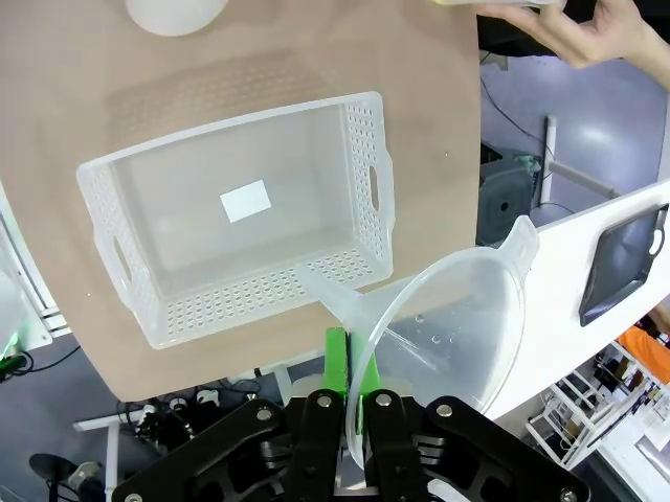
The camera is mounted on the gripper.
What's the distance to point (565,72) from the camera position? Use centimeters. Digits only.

169

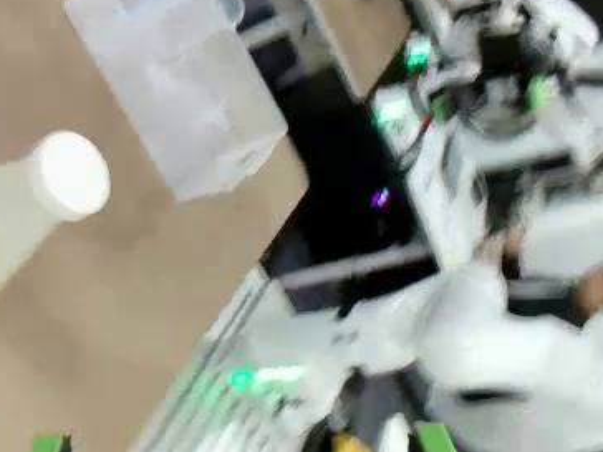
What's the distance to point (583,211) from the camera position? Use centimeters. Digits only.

449

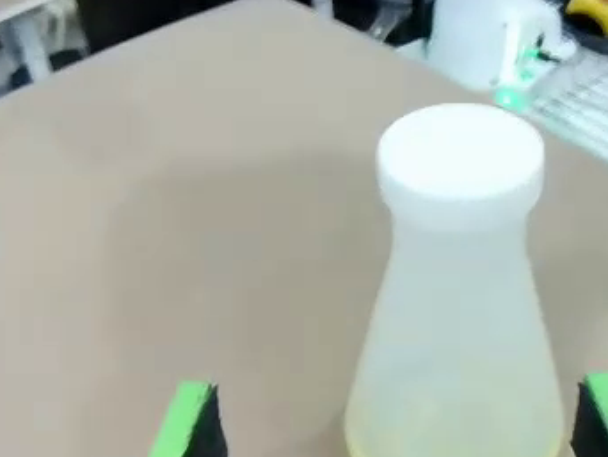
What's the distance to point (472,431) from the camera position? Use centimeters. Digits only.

23

